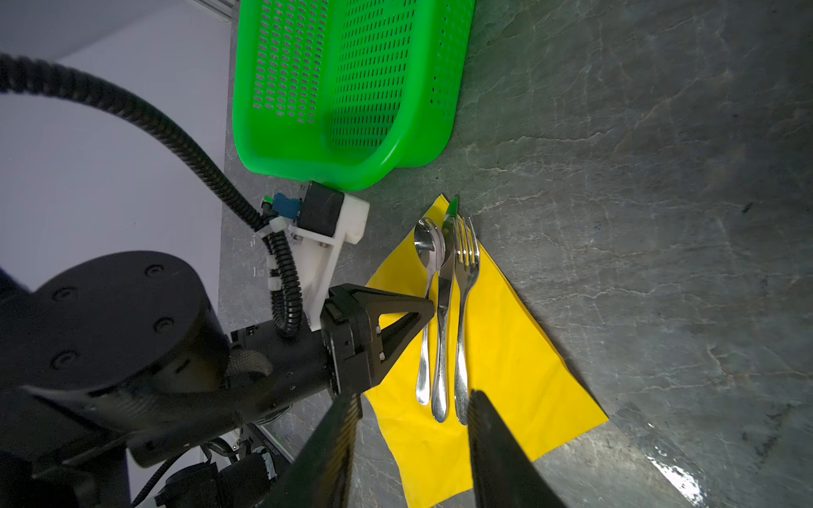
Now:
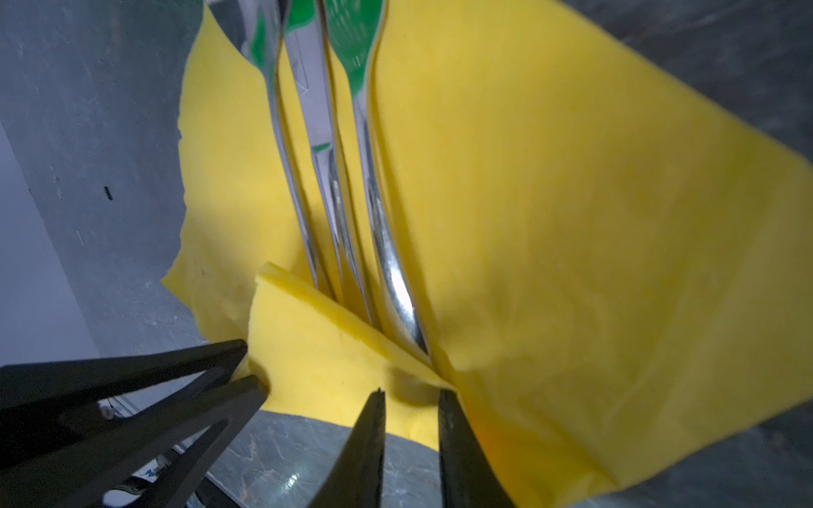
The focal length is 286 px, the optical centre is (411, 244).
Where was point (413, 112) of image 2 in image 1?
[480, 311]
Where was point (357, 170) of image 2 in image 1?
[454, 319]
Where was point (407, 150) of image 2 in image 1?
[475, 321]
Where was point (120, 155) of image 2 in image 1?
hidden
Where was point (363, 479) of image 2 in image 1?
on the gripper
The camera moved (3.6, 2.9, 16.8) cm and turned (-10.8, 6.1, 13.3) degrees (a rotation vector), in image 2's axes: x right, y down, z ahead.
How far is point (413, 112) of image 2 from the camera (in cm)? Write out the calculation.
Same point in image 1: (480, 311)
Lens distortion: small, but non-square pixels can throw off triangulation
Depth by eye ≈ 7.8 cm
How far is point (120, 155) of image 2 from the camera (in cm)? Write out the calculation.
Same point in image 1: hidden, so can't triangulate
Depth by eye ≈ 19.3 cm
